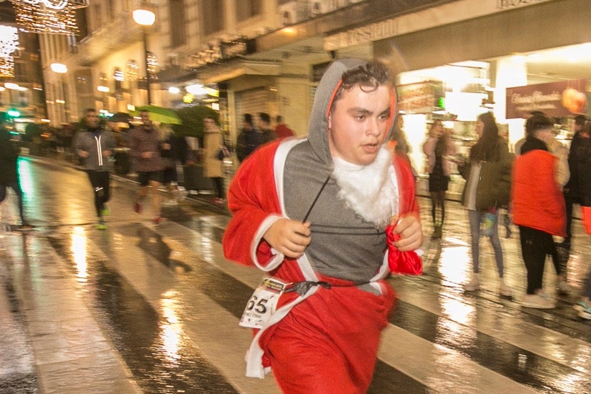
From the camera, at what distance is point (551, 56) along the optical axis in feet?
39.6

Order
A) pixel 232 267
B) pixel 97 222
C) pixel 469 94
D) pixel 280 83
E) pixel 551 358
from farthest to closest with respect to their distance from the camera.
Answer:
pixel 280 83
pixel 469 94
pixel 97 222
pixel 232 267
pixel 551 358

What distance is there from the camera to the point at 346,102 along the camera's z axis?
233cm

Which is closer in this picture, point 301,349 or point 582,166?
point 301,349

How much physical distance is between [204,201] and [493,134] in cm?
905

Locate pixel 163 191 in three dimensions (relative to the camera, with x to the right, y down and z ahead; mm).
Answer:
(-3606, -141, 17104)

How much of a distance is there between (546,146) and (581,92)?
594cm

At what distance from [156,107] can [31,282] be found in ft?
30.2

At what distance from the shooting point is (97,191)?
11.1 m

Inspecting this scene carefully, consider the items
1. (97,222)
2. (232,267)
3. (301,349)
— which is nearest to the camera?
(301,349)

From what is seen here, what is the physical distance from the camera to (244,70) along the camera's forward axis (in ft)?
64.2

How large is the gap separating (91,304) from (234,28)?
17843 mm

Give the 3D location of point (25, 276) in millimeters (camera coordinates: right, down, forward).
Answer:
(-3178, 920, 7122)

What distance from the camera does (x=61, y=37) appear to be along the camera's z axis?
4784 centimetres

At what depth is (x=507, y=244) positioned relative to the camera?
9.55 m

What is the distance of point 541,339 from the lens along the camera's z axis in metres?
5.29

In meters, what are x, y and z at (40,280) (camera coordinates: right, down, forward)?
(-2.92, 0.94, 6.94)

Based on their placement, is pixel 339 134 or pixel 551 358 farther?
pixel 551 358

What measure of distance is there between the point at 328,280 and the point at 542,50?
1098 centimetres

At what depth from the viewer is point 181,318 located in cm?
563

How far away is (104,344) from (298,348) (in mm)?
3076

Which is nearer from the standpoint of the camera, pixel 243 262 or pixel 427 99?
pixel 243 262

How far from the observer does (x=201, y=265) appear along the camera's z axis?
786cm
